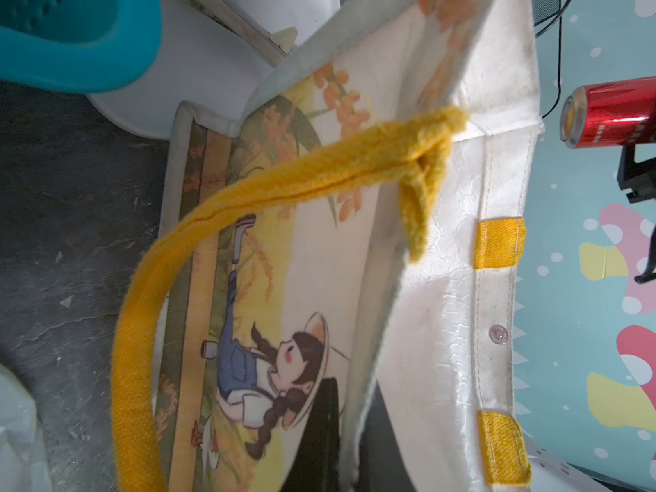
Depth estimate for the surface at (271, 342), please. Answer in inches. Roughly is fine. Around 6 inches.
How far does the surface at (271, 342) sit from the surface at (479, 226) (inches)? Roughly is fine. Around 7 inches.
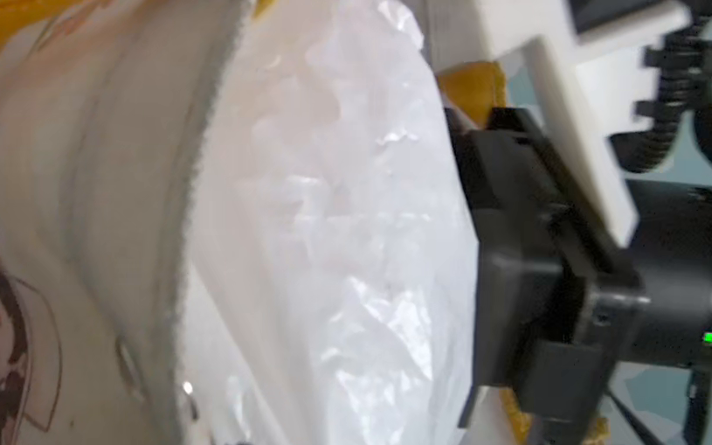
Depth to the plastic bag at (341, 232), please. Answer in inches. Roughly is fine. Around 4 inches.
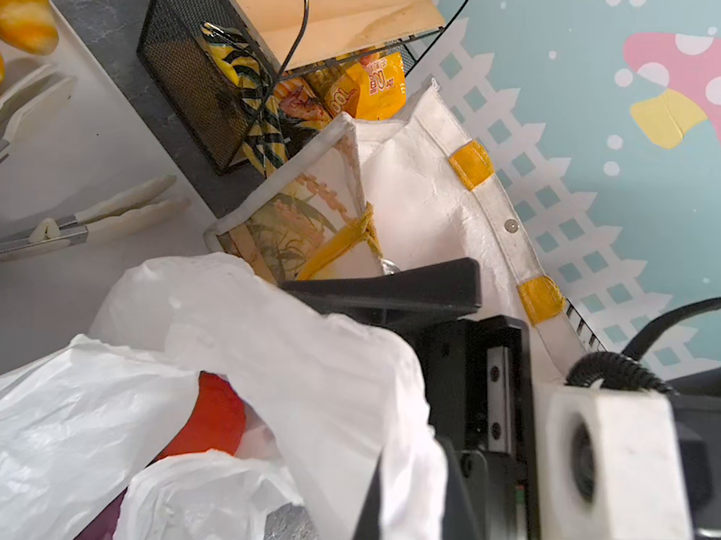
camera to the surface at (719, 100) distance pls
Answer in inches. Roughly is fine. Around 20 inches.
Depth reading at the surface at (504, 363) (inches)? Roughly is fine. Around 8 inches.
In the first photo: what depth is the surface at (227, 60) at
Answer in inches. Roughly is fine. Around 9 inches.
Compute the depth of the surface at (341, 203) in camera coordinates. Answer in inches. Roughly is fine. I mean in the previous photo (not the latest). Around 4 inches.
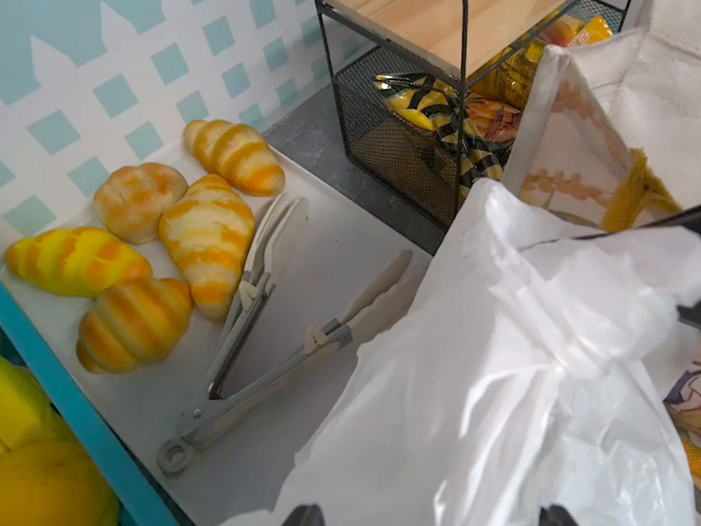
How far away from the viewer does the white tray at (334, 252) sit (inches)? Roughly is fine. Around 18 inches.
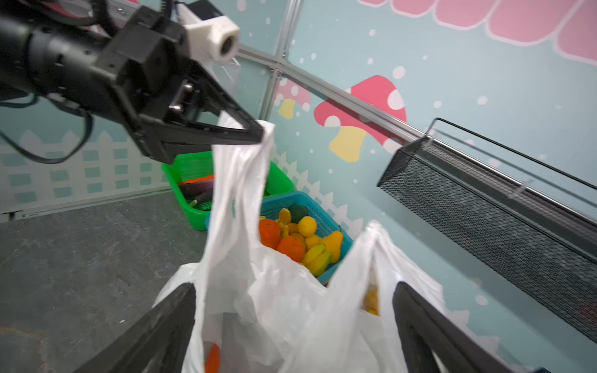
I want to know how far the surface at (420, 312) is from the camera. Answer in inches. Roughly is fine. Around 3 inches.
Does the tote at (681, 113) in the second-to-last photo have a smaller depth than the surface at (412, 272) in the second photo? No.
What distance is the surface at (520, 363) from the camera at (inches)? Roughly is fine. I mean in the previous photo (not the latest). Around 3 inches.
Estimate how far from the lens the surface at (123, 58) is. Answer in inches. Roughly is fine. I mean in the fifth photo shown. Around 5 inches.
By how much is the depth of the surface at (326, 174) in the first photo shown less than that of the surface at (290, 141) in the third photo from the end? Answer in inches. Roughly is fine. 18 inches.
